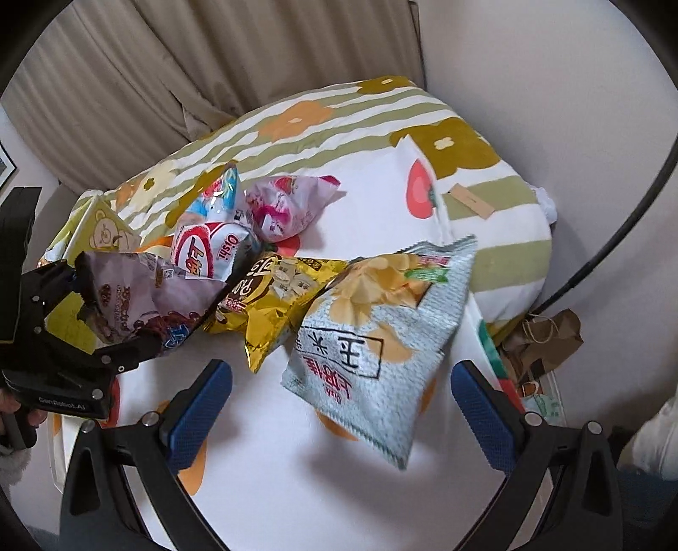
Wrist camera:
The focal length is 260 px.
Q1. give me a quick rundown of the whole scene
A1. Several snack bags in silver, gold, pink and purple are grouped over a white surface with printed fruit or flower shapes. Black gripper parts show at the left and along the bottom, the bottom ones with blue pads. Behind are a striped floral fabric, beige curtains and a plain wall.

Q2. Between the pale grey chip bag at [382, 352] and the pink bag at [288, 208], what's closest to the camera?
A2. the pale grey chip bag

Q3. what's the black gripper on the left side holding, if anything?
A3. It's holding a purplish-brown snack bag.

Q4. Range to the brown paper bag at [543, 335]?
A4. 49.6 centimeters

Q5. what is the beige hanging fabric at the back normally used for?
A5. It's a curtain, normally used to cover a window and block light.

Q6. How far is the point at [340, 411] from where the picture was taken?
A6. 12.7 centimeters

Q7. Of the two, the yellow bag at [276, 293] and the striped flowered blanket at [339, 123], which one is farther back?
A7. the striped flowered blanket

